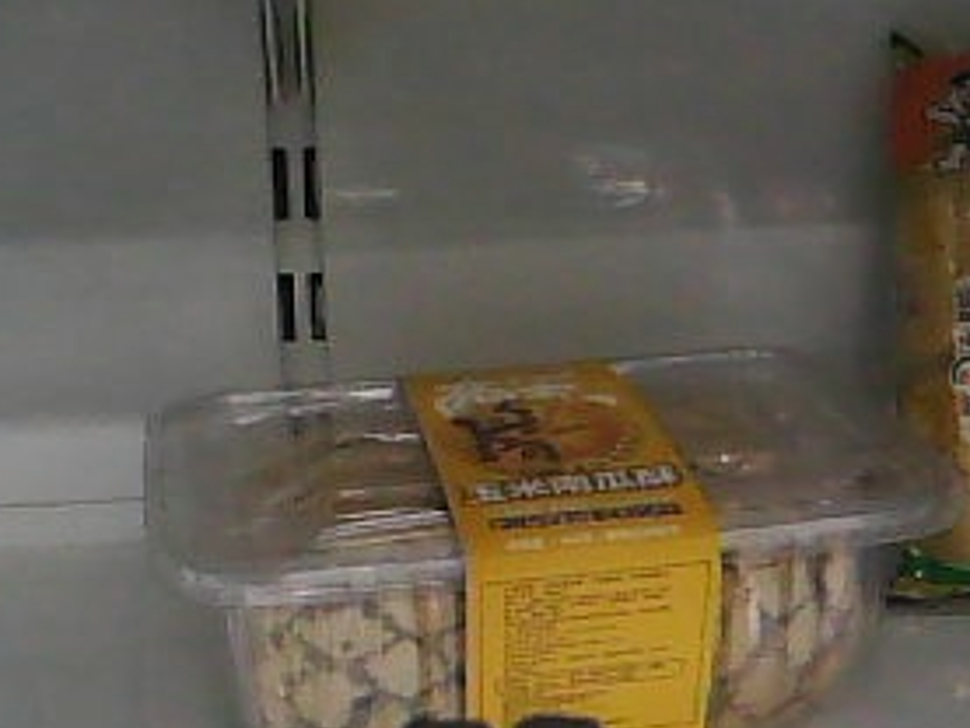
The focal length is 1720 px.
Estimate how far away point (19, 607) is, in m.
0.642
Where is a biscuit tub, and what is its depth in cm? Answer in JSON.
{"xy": [320, 572], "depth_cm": 47.7}
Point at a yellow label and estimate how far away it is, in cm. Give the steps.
Location: (579, 505)
Edge pixels: (467, 587), (714, 538)
Apparent size = √((714 - 467)² + (587 - 538)²) = 252 px
True size ≈ 7.2 cm
Distance = focal length · true size / apparent size = 1720 · 7.2 / 252 = 49.1 cm
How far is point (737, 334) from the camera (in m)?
0.694
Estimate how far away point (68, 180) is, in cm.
64.4
